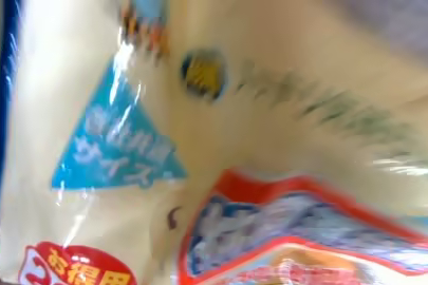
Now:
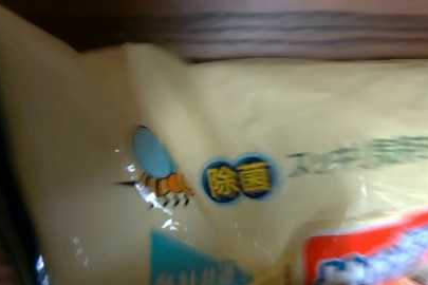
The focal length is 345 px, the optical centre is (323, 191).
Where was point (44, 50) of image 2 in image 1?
out of view
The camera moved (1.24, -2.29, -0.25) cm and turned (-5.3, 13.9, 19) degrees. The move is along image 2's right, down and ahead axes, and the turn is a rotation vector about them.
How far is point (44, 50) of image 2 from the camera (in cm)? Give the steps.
Match in image 1: out of view, so can't triangulate
Estimated depth ≈ 9.1 cm
